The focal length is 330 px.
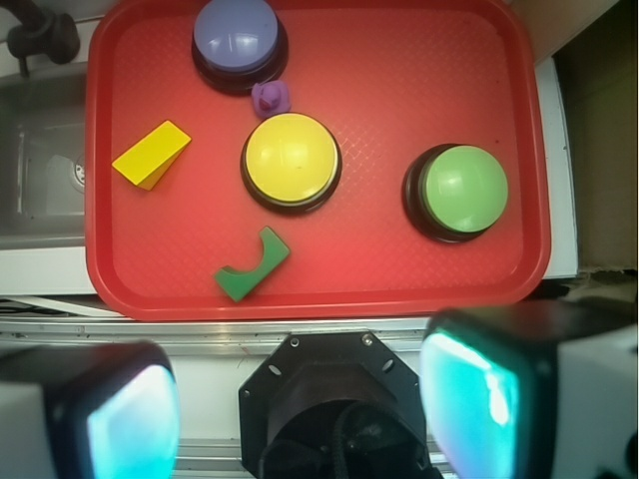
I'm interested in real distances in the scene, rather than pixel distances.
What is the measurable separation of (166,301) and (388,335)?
19.1 centimetres

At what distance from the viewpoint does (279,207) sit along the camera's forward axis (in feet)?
0.898

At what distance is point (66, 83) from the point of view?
29.7 centimetres

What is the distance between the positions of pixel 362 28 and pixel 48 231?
1.143 feet

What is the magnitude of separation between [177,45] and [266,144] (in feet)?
0.476

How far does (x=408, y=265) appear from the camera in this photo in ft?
0.952

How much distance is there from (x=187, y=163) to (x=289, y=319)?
6.44 inches

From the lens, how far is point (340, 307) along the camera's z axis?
27.5 cm

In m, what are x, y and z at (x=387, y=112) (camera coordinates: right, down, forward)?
(0.077, -0.120, 0.296)

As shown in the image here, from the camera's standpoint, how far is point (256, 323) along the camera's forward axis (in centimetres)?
27.6

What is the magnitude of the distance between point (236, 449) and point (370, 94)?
1.103 feet

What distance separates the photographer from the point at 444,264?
0.956 ft

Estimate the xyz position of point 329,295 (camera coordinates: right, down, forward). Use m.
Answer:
(0.023, 0.044, 0.283)

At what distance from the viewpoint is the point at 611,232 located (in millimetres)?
278

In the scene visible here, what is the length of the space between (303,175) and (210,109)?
11.4cm

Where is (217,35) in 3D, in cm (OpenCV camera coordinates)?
(-7.0, -17.0, 25.9)

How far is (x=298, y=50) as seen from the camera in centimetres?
29.6

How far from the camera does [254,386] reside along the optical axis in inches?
9.88
